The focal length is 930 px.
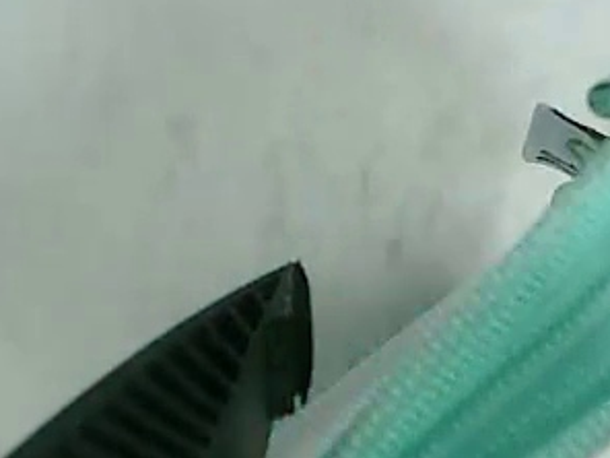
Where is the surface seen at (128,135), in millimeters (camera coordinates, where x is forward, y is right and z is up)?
(363, -68, 36)

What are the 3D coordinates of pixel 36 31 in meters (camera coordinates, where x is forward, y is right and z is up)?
(0.381, -0.109, 0.080)

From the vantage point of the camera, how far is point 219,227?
13.66 inches

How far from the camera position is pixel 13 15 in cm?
38.5

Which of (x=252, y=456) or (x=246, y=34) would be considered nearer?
(x=252, y=456)

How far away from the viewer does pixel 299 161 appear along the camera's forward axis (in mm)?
342

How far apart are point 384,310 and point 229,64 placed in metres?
0.111

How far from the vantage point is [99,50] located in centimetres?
37.2

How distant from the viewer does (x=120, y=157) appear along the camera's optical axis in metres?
0.362

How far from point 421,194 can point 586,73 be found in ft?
0.237

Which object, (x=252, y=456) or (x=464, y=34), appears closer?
(x=252, y=456)

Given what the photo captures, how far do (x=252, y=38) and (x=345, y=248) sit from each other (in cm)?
9.0

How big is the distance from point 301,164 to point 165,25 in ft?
0.267

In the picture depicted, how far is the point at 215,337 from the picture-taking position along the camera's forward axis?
4.46 inches

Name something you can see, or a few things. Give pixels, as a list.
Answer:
- small white label (567, 143)

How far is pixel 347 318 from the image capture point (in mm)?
330

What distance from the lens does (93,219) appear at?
0.361m
